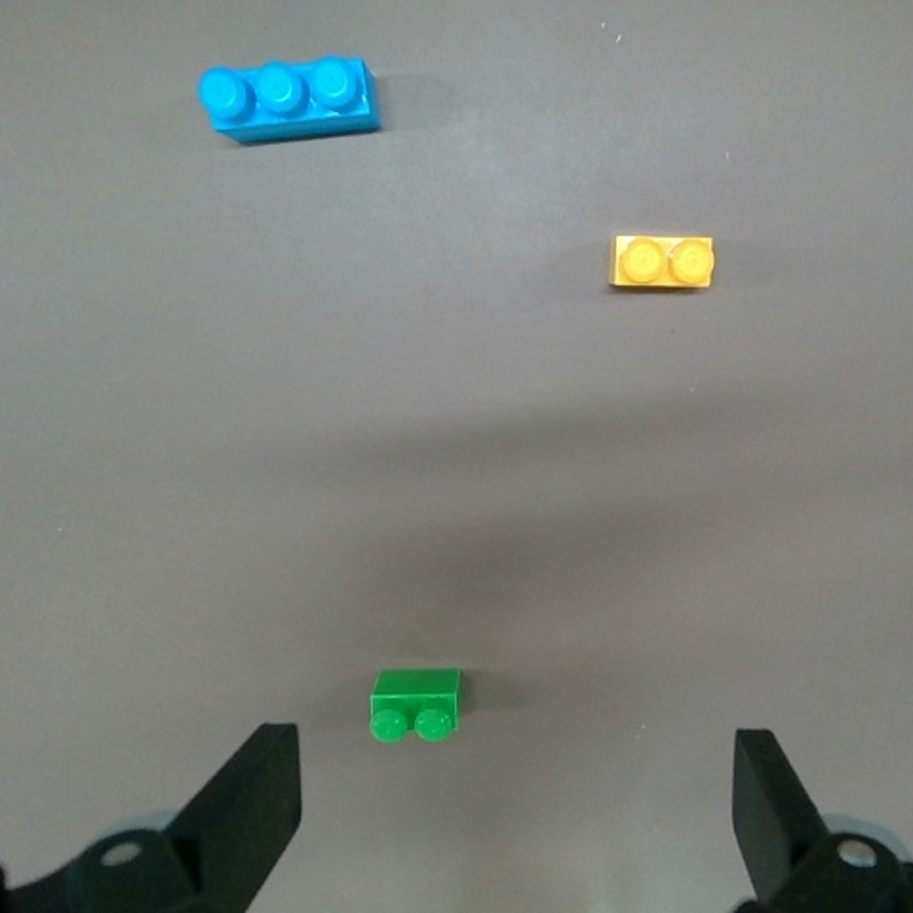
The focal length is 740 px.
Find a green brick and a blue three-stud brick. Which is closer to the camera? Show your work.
Green brick: at (411, 699), depth: about 54.3 cm
Blue three-stud brick: at (271, 103), depth: about 41.6 cm
Comparison: 41.6 < 54.3
Closer: blue three-stud brick
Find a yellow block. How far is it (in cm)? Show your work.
Position in the image: (647, 261)
Edge pixels: (613, 261), (714, 261)
Apparent span = 714 - 613 = 101 px
Physical span: about 6.3 cm
Depth = focal length * physical span / apparent span = 740 * 6.3 / 101 = 46.2 cm
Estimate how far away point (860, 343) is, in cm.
53.0
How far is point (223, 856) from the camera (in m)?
0.117
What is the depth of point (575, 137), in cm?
48.2
